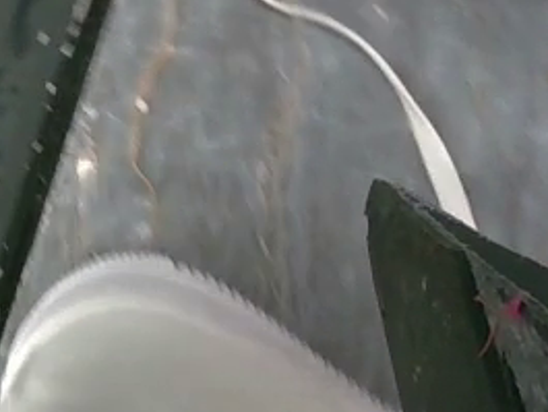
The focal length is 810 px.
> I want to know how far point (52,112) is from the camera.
About 240 millimetres
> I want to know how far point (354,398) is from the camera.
About 243 millimetres
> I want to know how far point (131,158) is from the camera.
About 247 millimetres
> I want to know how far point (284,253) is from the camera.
About 261 millimetres
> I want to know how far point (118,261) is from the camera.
About 250 millimetres
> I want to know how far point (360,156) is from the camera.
About 257 millimetres
